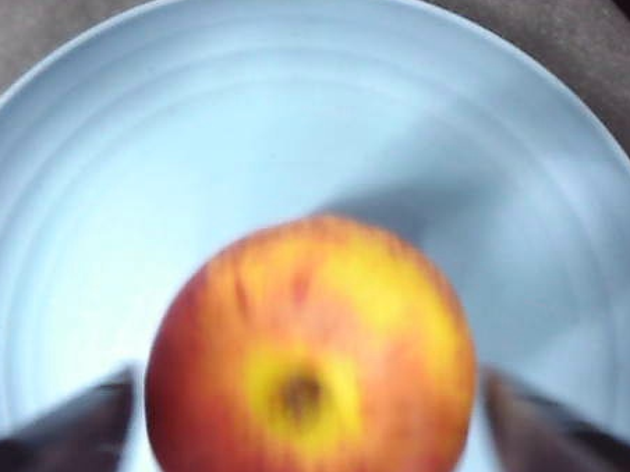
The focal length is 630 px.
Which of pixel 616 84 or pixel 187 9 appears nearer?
pixel 187 9

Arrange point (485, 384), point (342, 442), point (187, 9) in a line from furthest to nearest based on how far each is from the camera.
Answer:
point (187, 9) → point (485, 384) → point (342, 442)

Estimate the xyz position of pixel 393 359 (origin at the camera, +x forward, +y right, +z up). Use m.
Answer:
(0.103, 0.013, -0.021)

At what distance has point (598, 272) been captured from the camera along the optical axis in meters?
0.164

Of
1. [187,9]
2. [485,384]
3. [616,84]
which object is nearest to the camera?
[485,384]

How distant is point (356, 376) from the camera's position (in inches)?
4.04

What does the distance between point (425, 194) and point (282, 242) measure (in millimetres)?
73

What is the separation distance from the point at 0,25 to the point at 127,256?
0.246 ft

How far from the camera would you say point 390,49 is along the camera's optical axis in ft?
0.540

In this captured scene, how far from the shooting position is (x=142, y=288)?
6.90 inches

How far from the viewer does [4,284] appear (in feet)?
0.555

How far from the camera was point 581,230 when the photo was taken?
0.538ft

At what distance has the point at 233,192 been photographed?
0.573ft

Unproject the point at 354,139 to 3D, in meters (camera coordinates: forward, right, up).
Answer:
(0.173, 0.011, 0.026)

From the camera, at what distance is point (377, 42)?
164 mm

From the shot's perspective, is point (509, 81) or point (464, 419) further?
point (509, 81)

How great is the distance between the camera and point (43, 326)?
174 mm

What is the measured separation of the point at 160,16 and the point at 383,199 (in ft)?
0.242

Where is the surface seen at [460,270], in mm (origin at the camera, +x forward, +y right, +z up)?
(172, 40, -10)

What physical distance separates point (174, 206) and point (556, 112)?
0.337 feet

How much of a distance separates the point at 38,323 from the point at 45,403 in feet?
0.074

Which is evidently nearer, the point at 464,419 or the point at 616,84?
the point at 464,419

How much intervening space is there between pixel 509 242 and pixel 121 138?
0.354 feet
